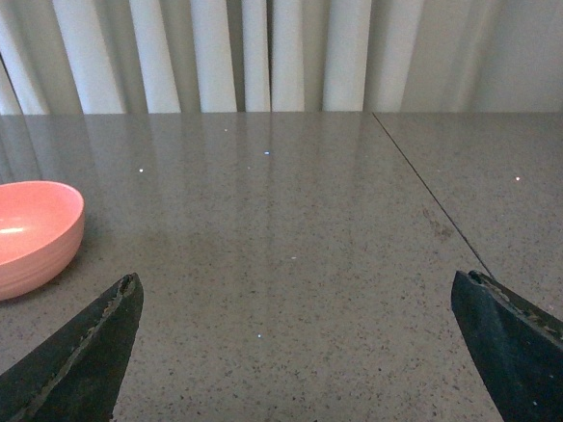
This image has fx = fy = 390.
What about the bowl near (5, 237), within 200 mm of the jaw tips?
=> No.
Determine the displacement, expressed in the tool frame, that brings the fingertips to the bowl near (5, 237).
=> Left by 238 mm; down by 139 mm; forward by 206 mm.
